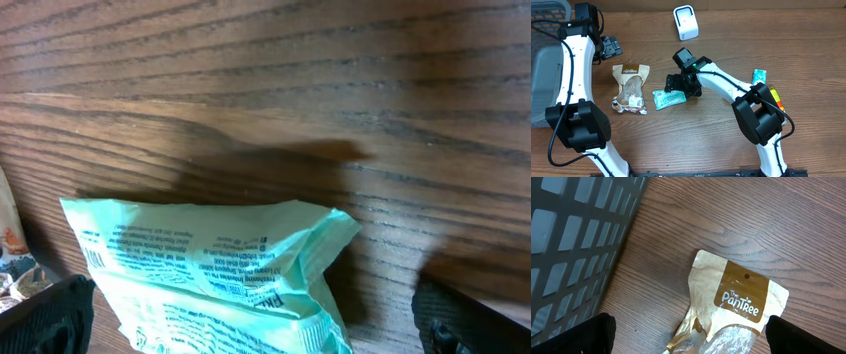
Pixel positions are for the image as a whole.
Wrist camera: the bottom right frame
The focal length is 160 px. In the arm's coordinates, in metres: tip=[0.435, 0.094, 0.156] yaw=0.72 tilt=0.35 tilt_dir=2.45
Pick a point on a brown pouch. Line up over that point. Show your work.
Brown pouch: pixel (737, 305)
Spot straight below the gripper: (693, 280)
Gap right in the picture ≈ 0.059 m
Gap up in the picture ≈ -0.030 m
Picture right, in the arm's axes = (cos(yaw), sin(yaw)) = (cos(0.72), sin(0.72)) = (0.752, 0.659)
Picture up, in the arm's axes = (-sin(yaw), cos(yaw)) = (-0.659, 0.752)
Move = gap right × picture right + gap up × picture up = 0.059 × (0.752, 0.659) + (-0.030) × (-0.659, 0.752) = (0.064, 0.016) m
Goal = tip + move = (0.435, 0.094) + (0.064, 0.016) = (0.499, 0.110) m
Distance to move = √(0.064² + 0.016²) = 0.066 m
Lined up already (within 0.02 m)? 0.066 ≥ 0.02, so no
